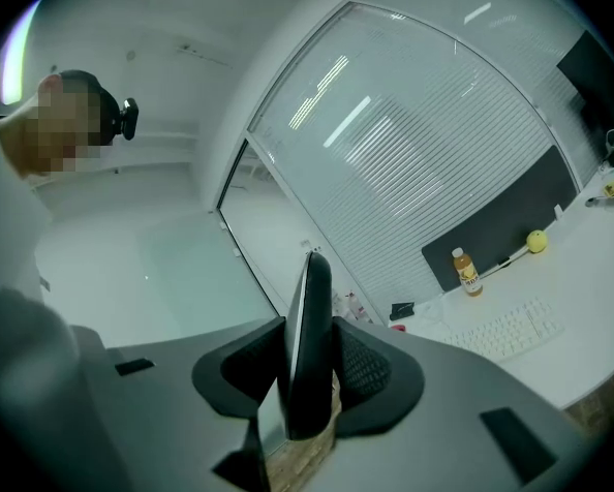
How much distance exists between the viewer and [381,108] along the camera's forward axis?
491 mm

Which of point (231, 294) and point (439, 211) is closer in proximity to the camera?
point (439, 211)

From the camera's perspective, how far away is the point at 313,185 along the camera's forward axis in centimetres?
80.0

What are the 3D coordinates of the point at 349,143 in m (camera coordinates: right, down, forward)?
(0.194, -0.471, 0.625)

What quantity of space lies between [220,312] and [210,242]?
2.121 ft

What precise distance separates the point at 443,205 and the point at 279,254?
1.867 m

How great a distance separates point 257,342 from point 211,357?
0.028 meters

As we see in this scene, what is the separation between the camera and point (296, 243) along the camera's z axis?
7.863 ft

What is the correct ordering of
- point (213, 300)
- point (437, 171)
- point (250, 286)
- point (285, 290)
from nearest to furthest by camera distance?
point (437, 171) < point (213, 300) < point (250, 286) < point (285, 290)

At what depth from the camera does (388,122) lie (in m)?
0.500

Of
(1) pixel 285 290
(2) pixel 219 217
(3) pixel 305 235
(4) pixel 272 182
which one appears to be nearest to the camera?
(2) pixel 219 217

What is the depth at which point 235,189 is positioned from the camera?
223.6cm

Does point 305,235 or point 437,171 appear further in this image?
point 305,235

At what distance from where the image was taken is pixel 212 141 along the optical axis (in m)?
1.317

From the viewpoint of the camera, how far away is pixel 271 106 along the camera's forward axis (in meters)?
0.823

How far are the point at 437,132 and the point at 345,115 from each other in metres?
0.407

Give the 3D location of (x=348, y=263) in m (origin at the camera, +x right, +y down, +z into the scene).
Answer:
(0.217, 0.089, 0.790)

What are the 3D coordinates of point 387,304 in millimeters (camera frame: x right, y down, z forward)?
(404, 296, 710)

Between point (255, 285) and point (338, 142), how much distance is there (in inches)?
50.81

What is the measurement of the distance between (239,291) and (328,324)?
1.355m

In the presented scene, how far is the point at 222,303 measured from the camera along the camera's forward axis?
112.5 cm

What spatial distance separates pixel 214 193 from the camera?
1.457 m

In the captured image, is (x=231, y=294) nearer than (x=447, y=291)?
No
